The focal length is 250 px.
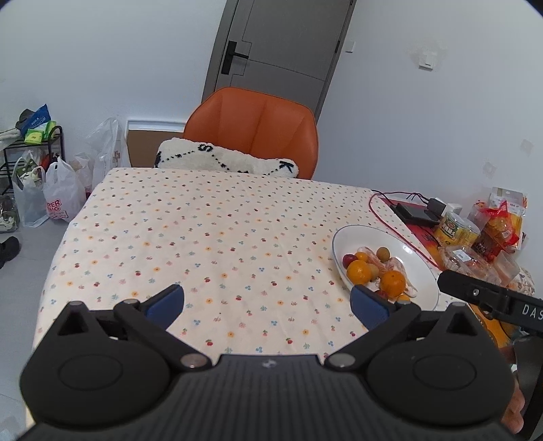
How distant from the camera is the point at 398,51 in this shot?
3.350 feet

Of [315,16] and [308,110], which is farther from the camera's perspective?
[315,16]

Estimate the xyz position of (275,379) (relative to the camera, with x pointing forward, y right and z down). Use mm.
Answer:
(53, 2, 36)

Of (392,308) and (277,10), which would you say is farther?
(277,10)

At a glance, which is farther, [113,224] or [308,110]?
[308,110]

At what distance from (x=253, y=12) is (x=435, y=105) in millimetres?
1227

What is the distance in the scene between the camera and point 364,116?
1.350 meters

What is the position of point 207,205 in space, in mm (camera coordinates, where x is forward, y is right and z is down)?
(441, -109, -40)

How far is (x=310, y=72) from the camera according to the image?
1.562 metres

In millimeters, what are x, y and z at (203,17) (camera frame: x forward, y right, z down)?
(1126, -401, -1299)

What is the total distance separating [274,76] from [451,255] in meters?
1.575

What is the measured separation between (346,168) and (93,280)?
1.527 m

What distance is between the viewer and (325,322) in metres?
0.296

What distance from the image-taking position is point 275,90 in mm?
1581

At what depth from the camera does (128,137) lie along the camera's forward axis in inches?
54.18

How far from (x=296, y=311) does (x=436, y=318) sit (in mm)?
237

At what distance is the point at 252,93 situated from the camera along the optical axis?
2.779 feet

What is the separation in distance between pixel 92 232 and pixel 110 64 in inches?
58.93

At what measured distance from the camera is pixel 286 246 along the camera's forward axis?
15.85 inches

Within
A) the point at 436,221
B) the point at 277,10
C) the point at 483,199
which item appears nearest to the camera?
the point at 436,221

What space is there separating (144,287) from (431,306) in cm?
40.1

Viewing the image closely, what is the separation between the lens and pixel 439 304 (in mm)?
374

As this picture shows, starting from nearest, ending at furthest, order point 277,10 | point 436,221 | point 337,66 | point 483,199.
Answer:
point 436,221 < point 483,199 < point 277,10 < point 337,66
